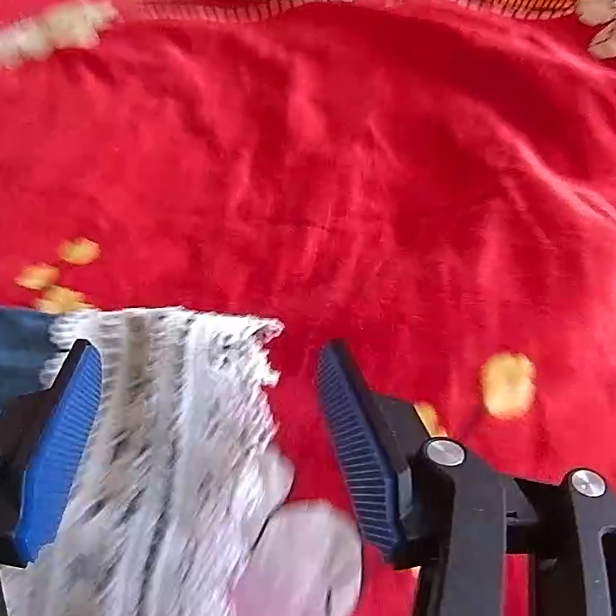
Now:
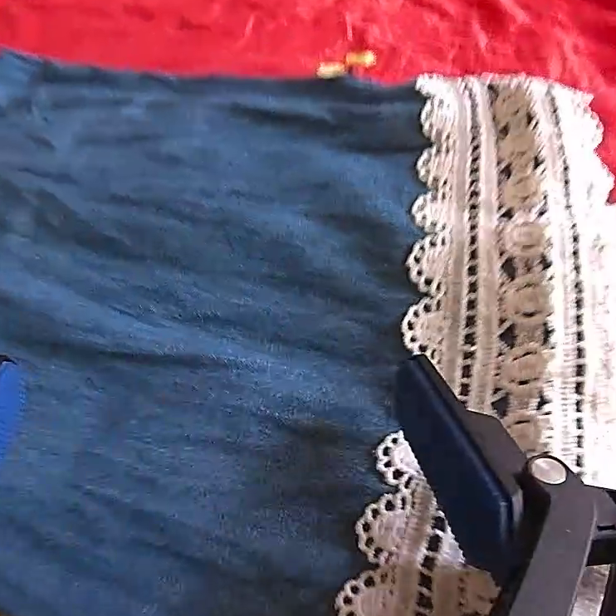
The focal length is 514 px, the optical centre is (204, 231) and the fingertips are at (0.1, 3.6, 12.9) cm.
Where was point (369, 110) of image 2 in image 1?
[9, 362]
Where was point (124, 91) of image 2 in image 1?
out of view
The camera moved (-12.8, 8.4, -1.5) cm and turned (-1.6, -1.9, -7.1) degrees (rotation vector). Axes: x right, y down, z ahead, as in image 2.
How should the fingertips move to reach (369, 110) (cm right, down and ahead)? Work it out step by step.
In image 1: (9, 362)
Lens distortion: noticeable, but triangulation still works here
With the camera's turn undone = (9, 362) rotated by (1.6, 1.9, 7.1) degrees = (16, 322)
Disparity in x = 16 − 369 = -353 px
Pixels from centre = 16 − 204 = -188 px
Depth = (focal length × move right − pixels from centre × move ahead) ÷ disparity = (514 × (-12.8) − (-188) × (-1.5)) ÷ (-353) = (-6579.2 − 282) ÷ (-353) = -6861.2 ÷ (-353) = 19.4 cm
Right of the camera ≈ 6.6 cm
Down from the camera ≈ -4.8 cm
Offset = (right, down, depth) − fingertips = (6.6, -4.8, 19.4) − (0.1, 3.6, 12.9) = (6.5, -8.4, 6.5) cm
Between the fingers? no
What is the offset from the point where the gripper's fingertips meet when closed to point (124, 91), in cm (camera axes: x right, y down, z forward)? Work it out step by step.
In image 1: out of view, so can't triangulate
Depth ≈ 23.2 cm
Right of the camera ≈ -3.7 cm
Down from the camera ≈ -6.5 cm
Offset = (right, down, depth) − fingertips = (-3.7, -6.5, 23.2) − (0.1, 3.6, 12.9) = (-3.8, -10.1, 10.3) cm
Between the fingers? no
